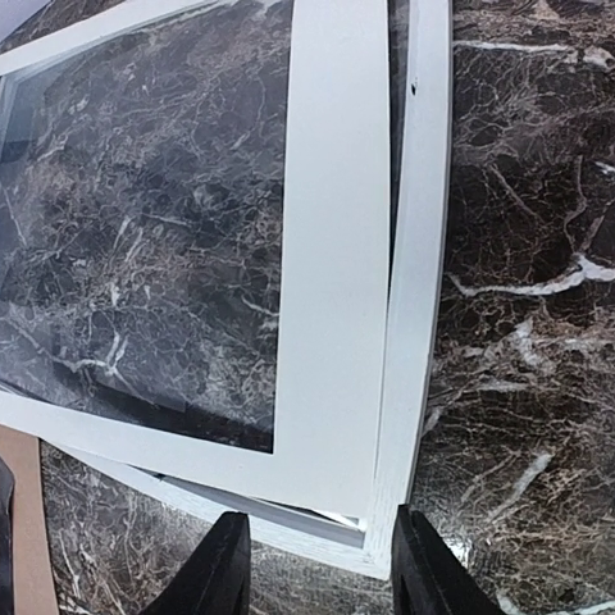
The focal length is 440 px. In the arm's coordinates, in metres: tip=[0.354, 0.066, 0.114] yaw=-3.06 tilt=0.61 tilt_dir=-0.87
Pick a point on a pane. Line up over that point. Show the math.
Pane: pixel (128, 244)
Going straight down, the gripper lands at: (404, 437)
Offset right in the image ≈ -0.172 m
Offset up in the image ≈ 0.099 m
Image right, in the arm's axes = (cos(yaw), sin(yaw)) = (cos(-3.06), sin(-3.06)) = (-0.997, -0.082)
Image up, in the arm's axes = (-sin(yaw), cos(yaw)) = (0.082, -0.997)
Move = offset right × image right + offset up × image up = -0.172 × (-0.997, -0.082) + 0.099 × (0.082, -0.997) = (0.180, -0.085) m
Goal = tip + move = (0.354, 0.066) + (0.180, -0.085) = (0.534, -0.019) m
Distance to move = √(0.180² + (-0.085)²) = 0.199 m
Lined up before the move (within 0.02 m)? 0.199 ≥ 0.02, so no
